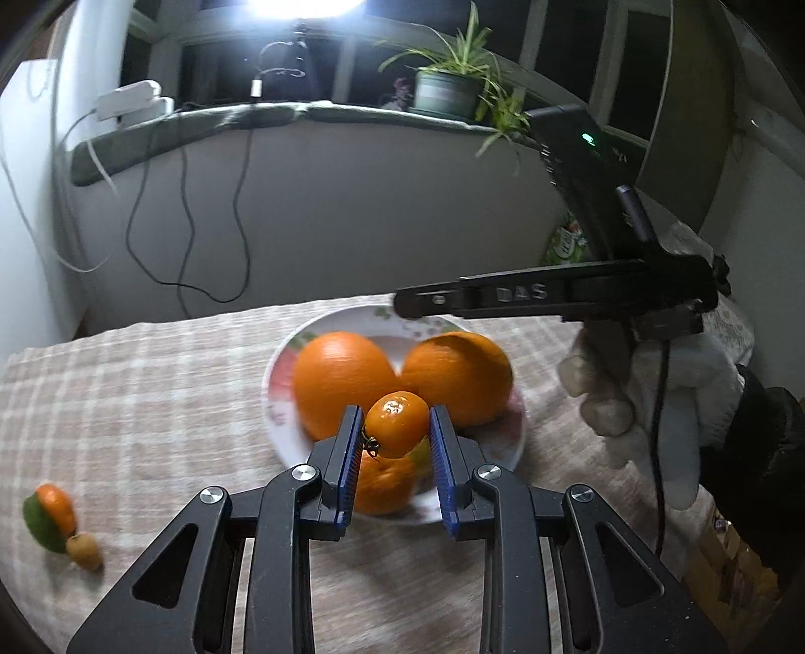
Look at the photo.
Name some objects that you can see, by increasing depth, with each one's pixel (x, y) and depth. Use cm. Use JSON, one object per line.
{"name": "orange fruit", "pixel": [398, 421], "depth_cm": 10.9}
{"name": "orange fruit", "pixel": [384, 486], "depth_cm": 12.5}
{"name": "orange fruit", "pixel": [335, 371], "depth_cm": 16.0}
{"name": "orange fruit", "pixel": [467, 373], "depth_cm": 16.6}
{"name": "white plate", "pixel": [501, 441], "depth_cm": 18.9}

